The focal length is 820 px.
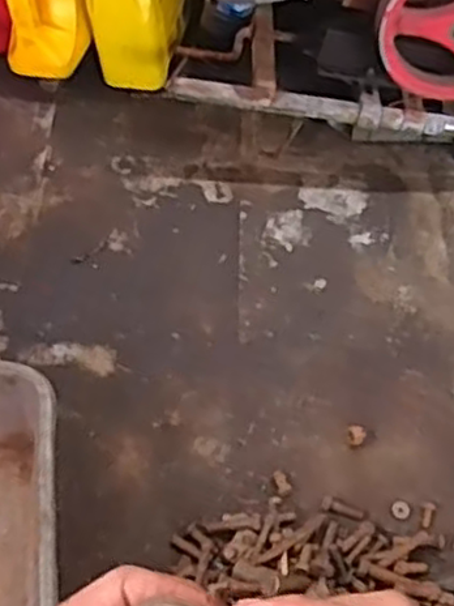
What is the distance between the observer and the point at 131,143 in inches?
44.65

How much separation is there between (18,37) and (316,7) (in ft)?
1.32

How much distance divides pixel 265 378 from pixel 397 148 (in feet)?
1.33

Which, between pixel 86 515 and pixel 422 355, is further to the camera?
pixel 422 355

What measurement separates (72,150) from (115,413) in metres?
0.40

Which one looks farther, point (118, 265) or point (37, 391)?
point (118, 265)

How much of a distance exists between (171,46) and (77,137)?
0.621ft

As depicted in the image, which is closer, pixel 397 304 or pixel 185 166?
pixel 397 304

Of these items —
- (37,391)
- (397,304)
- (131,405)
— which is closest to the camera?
(37,391)

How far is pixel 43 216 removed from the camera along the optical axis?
1.06 m

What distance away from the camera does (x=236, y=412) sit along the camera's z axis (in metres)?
0.92

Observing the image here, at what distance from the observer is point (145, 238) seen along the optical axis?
41.23 inches

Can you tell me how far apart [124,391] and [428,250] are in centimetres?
43.2

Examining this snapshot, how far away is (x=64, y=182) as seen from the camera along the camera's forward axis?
3.586ft

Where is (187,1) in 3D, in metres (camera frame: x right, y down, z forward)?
(-0.058, -0.441, 1.210)

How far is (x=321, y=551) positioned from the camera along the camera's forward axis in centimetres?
81.0

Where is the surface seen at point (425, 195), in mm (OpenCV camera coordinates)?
(268, -145, 1102)

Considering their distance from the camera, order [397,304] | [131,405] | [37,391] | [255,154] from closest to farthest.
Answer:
[37,391], [131,405], [397,304], [255,154]

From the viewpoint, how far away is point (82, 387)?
3.022 feet

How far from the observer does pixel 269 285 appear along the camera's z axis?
40.03 inches

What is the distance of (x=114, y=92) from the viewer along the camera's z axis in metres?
1.18

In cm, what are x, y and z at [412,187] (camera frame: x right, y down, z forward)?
(25.2, -15.6, 110.9)

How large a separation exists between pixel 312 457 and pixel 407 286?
0.27 metres
